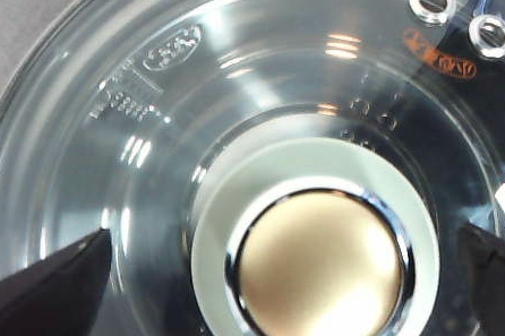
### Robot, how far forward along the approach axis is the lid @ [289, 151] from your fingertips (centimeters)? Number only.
1.2

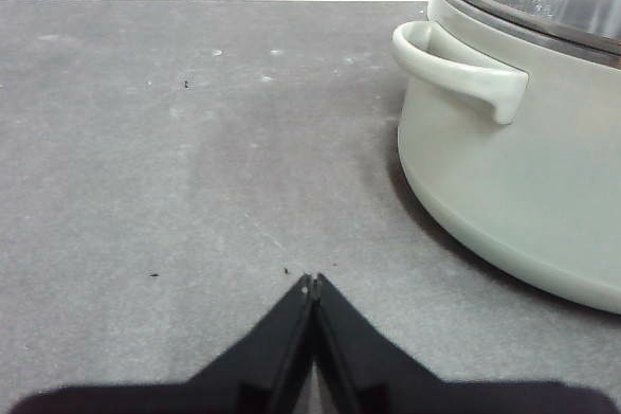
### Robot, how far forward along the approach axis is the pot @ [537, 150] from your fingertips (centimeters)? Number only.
8.9

